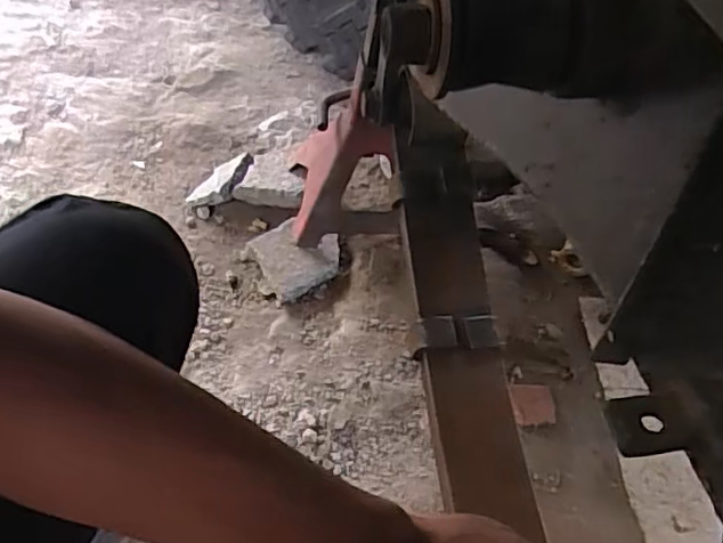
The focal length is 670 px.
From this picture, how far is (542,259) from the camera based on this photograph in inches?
36.41

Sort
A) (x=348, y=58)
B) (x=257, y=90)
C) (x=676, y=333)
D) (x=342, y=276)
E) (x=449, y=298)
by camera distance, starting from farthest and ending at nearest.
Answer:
(x=257, y=90) → (x=348, y=58) → (x=342, y=276) → (x=449, y=298) → (x=676, y=333)

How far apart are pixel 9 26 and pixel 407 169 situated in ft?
3.030

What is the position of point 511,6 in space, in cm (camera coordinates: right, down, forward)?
(4.7, -8.3, 21.0)

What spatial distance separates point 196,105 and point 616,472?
83.8 centimetres

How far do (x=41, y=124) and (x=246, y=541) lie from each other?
0.908 metres

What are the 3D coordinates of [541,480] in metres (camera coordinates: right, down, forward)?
(0.198, 0.230, 0.739)

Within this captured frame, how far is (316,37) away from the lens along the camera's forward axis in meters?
1.074

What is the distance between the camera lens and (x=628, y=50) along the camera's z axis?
208 mm

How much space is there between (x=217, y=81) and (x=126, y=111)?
0.559ft

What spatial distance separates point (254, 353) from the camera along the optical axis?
827 mm

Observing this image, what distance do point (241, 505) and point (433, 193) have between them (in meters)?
0.331

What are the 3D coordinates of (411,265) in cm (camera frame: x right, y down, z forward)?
(4.2, -0.5, 56.8)

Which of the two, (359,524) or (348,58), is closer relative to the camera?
(359,524)

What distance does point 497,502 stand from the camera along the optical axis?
1.576 ft

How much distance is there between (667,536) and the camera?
0.728m

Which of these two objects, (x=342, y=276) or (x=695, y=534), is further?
(x=342, y=276)

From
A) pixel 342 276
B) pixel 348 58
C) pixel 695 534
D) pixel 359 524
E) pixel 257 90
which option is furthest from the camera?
pixel 257 90

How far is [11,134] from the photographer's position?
1013 millimetres

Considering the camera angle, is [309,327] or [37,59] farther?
[37,59]

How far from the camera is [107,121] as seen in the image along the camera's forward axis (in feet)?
3.450

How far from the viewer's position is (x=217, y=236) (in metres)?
0.948

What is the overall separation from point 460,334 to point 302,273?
1.226 feet
